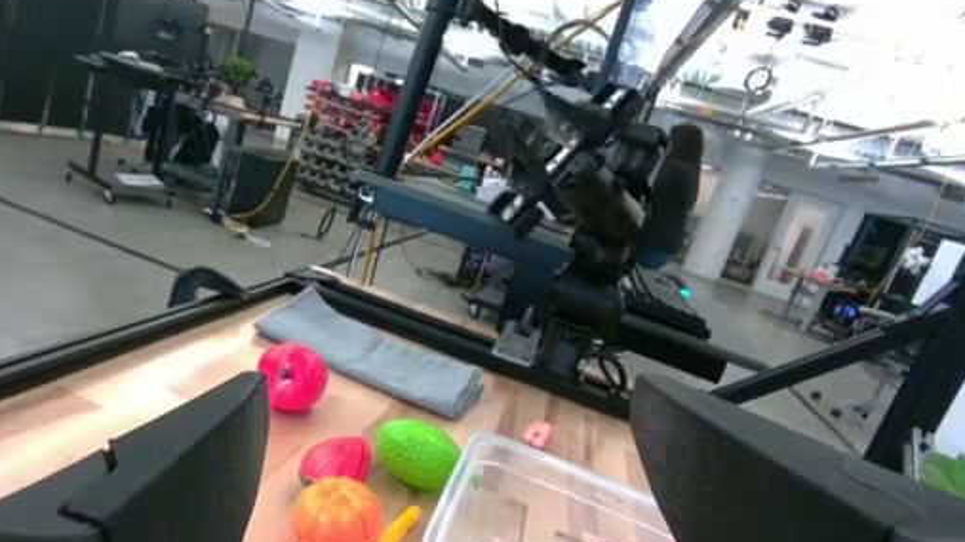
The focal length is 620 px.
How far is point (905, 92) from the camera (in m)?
3.422
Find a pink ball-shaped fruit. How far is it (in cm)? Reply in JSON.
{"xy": [292, 367], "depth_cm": 43.1}
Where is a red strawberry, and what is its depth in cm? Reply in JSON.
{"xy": [339, 457], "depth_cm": 35.8}
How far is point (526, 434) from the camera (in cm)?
49.4
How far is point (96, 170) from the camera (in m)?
3.503
